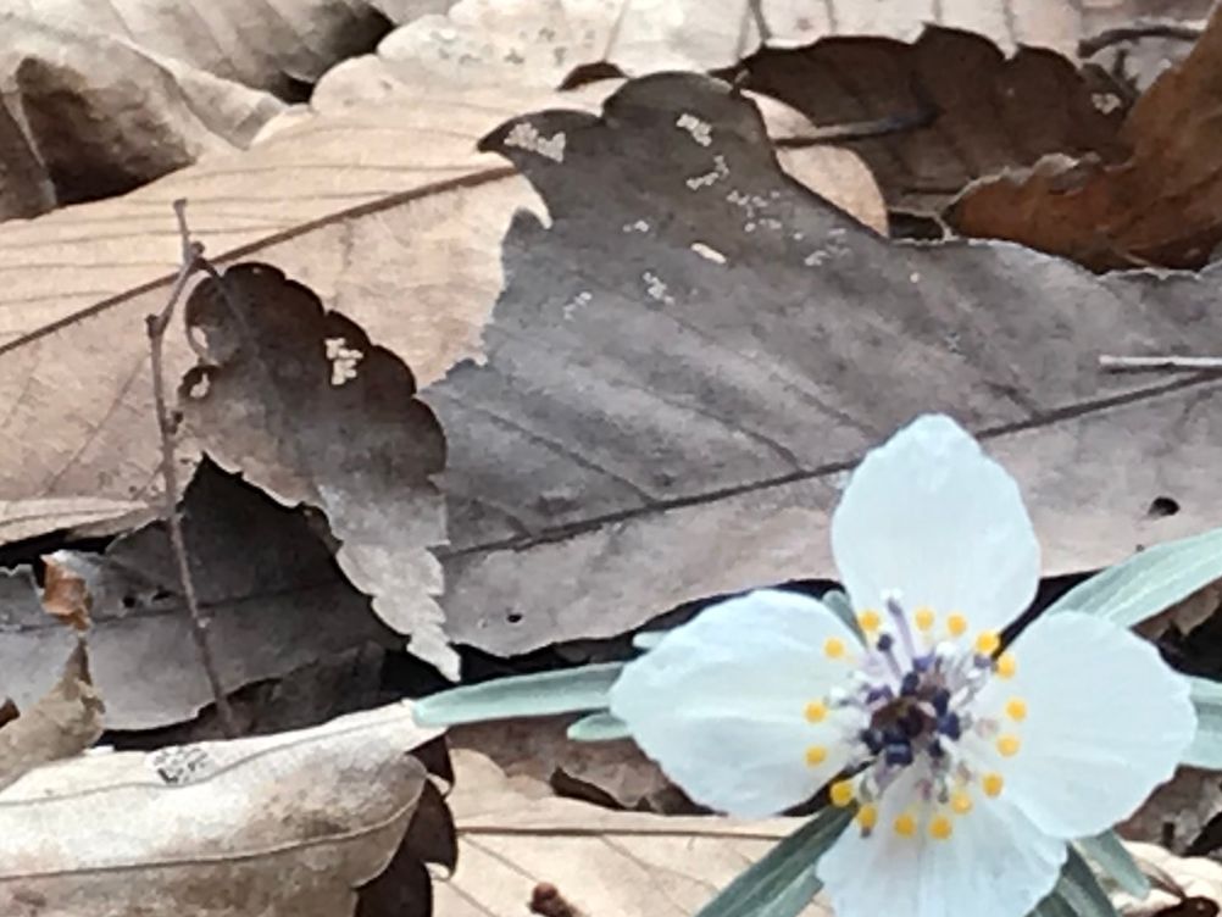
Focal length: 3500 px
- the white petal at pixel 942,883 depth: 12.0 centimeters
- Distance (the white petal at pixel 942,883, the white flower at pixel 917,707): 0.6 centimeters
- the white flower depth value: 12.2 centimeters
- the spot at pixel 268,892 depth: 16.0 centimeters
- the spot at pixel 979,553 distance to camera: 12.3 centimeters
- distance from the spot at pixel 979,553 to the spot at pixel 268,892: 5.0 centimeters
